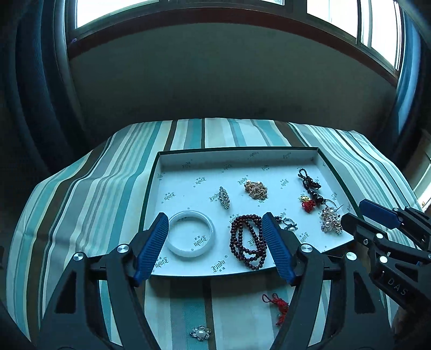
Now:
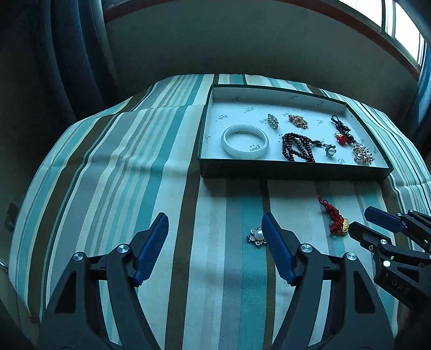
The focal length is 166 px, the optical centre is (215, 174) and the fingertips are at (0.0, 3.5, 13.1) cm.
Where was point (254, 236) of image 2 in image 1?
[195, 334]
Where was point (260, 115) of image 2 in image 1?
[211, 188]
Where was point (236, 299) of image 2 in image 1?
out of view
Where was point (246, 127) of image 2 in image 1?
[192, 213]
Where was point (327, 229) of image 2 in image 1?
[274, 321]
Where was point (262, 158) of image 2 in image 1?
[208, 254]
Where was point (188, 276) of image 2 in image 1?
out of view
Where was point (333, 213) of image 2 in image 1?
[281, 307]
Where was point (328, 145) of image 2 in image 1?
[288, 222]
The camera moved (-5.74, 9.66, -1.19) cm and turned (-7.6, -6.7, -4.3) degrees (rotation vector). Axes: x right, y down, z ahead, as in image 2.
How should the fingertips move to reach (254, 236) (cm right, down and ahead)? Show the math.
In image 1: (195, 334)
Lens distortion: too large to triangulate
Depth by eye ~ 15.5 cm
Right of the camera ~ 3.9 cm
Down from the camera ~ 6.2 cm
From the fingertips = (right, down, depth) - fingertips = (3.9, 6.2, 15.5) - (0.0, 3.5, 13.1) = (3.9, 2.7, 2.4) cm
If I closed now, would that point be between the fingertips? no
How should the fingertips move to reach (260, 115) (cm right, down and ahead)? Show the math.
In image 1: (211, 188)
Lens distortion: too large to triangulate
Depth by eye ~ 28.5 cm
Right of the camera ~ 8.3 cm
Down from the camera ~ -11.0 cm
From the fingertips = (right, down, depth) - fingertips = (8.3, -11.0, 28.5) - (0.0, 3.5, 13.1) = (8.3, -14.5, 15.4) cm
If I closed now, would that point be between the fingertips? no
